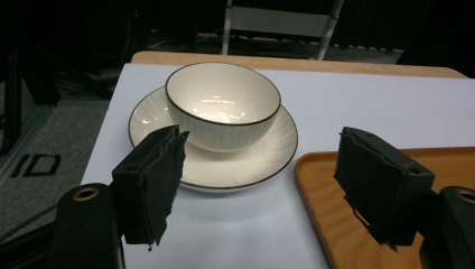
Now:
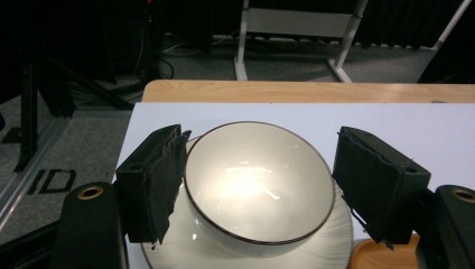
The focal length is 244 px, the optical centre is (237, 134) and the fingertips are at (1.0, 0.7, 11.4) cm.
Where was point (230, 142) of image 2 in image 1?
[204, 79]
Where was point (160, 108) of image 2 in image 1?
[146, 68]
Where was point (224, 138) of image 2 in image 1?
[200, 75]
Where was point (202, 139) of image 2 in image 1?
[180, 71]
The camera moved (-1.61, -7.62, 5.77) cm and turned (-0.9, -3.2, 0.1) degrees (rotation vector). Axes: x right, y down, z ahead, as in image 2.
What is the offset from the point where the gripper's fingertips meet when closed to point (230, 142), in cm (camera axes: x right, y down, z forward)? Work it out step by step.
Same point in image 1: (204, 79)
Lens distortion: small
Corrected for the turn = (204, 79) rotated by (0.9, 3.2, -0.1) degrees = (218, 75)
Parallax in y = 75 - 142 = -67 px
Pixels from centre = 75 - 134 = -59 px
Depth = (focal length * move down - pixels from centre * move ahead) / parallax = (244 * (-7.62) - (-59) * 5.77) / (-67) = (-1859.28 - (-340.43)) / (-67) = -1518.85 / (-67) = 22.7 cm
Right of the camera = (x - centre x) * depth / focal length = (230 - 237) * 22.7 / 244 = -0.7 cm
Down from the camera = (y - centre y) * depth / focal length = (142 - 134) * 22.7 / 244 = 0.7 cm
Offset = (right, down, depth) - fingertips = (-0.7, 0.7, 22.7) - (1.0, 0.7, 11.4) = (-1.7, 0.0, 11.3) cm
Between the fingers? no
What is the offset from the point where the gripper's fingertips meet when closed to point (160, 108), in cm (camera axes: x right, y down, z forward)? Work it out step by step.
Same point in image 1: (146, 68)
Lens distortion: small
Corrected for the turn = (146, 68) rotated by (0.9, 3.2, -0.1) degrees = (161, 65)
Parallax in y = 65 - 108 = -43 px
Pixels from centre = 65 - 134 = -69 px
Depth = (focal length * move down - pixels from centre * move ahead) / parallax = (244 * (-7.62) - (-69) * 5.77) / (-43) = (-1859.28 - (-398.13)) / (-43) = -1461.15 / (-43) = 34.0 cm
Right of the camera = (x - centre x) * depth / focal length = (160 - 237) * 34.0 / 244 = -10.7 cm
Down from the camera = (y - centre y) * depth / focal length = (108 - 134) * 34.0 / 244 = -3.6 cm
Offset = (right, down, depth) - fingertips = (-10.7, -3.6, 34.0) - (1.0, 0.7, 11.4) = (-11.7, -4.3, 22.6) cm
Between the fingers? no
